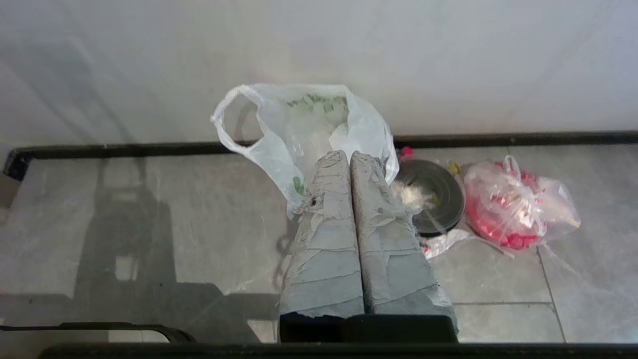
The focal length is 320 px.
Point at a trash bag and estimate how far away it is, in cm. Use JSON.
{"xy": [521, 213], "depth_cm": 63.2}
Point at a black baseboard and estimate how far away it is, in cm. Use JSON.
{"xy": [539, 138], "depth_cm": 78.7}
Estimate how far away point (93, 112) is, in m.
0.674
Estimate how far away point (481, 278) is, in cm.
65.8
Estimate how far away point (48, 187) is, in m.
0.782
